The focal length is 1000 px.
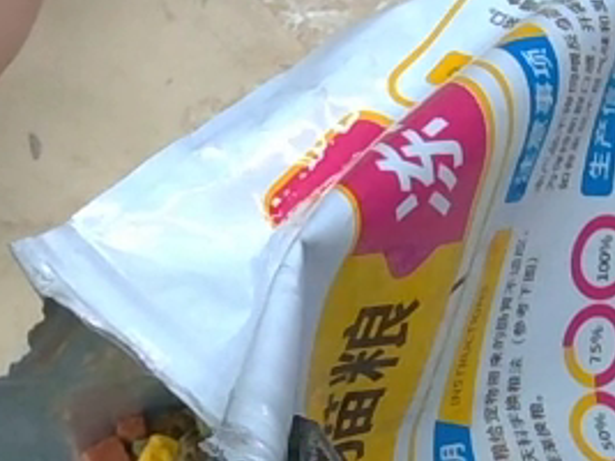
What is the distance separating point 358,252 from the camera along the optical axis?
158mm

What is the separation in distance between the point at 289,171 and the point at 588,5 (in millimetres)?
83

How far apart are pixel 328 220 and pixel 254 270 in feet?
0.044

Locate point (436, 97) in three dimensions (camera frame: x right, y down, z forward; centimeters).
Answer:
(2.2, -2.3, 17.7)

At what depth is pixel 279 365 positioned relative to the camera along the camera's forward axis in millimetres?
137

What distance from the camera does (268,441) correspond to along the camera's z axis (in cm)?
12.6

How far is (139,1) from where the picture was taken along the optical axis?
495 mm

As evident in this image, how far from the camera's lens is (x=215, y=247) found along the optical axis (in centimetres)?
15.7

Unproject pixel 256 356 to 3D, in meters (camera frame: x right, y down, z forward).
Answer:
(-0.007, 0.018, 0.138)

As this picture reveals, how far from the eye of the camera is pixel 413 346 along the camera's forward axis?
180mm

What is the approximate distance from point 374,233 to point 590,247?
0.073 m

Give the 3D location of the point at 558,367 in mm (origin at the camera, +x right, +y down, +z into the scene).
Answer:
(52, 29, 207)

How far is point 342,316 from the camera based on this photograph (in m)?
0.158

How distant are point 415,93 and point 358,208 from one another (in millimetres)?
31

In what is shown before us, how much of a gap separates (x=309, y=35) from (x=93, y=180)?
0.122m

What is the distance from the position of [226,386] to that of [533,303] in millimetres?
86

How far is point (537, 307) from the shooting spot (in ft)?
0.671

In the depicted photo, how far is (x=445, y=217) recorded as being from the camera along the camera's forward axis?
175mm
